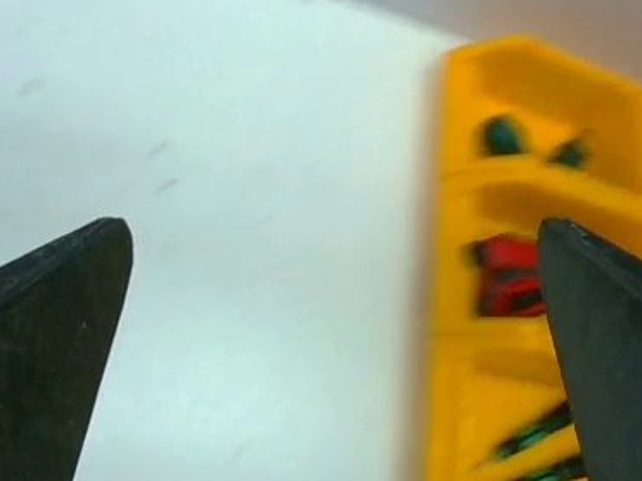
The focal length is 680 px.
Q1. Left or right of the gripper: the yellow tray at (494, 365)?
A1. Right

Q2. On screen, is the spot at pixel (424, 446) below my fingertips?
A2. Yes

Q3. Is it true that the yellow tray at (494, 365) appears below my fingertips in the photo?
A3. Yes

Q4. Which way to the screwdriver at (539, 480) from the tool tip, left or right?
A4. Right

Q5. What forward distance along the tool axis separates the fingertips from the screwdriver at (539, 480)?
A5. Roughly 0.039 m

